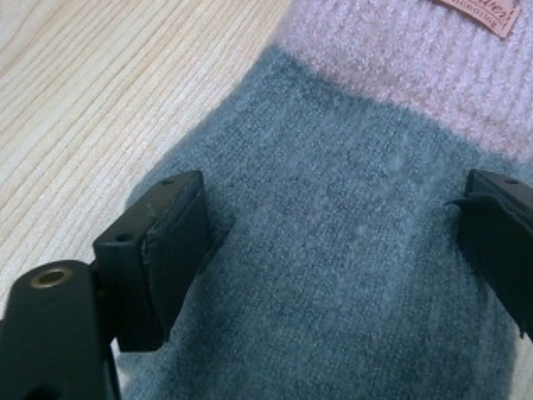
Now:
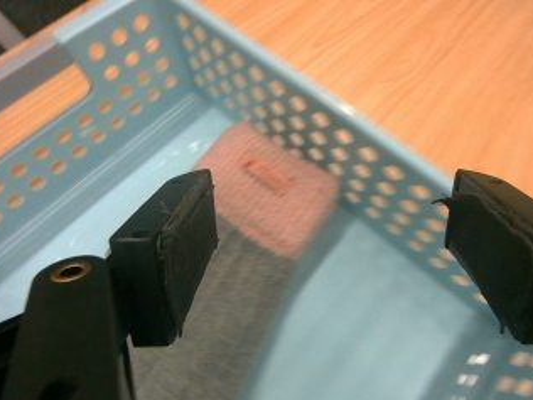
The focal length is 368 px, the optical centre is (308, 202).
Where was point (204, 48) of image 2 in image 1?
out of view
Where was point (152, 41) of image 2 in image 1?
out of view
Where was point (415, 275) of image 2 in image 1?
out of view
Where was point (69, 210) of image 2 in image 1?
out of view
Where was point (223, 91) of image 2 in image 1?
out of view
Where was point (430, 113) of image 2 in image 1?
out of view
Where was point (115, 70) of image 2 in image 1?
out of view
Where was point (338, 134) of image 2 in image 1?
out of view
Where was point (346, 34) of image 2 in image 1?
out of view
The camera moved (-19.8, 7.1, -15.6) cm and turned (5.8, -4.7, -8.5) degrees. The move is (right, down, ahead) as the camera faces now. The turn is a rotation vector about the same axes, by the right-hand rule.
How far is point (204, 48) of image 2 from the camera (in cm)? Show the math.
In image 1: out of view, so can't triangulate
Estimated depth ≈ 22.0 cm
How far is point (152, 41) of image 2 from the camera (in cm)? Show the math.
In image 1: out of view, so can't triangulate
Estimated depth ≈ 22.6 cm
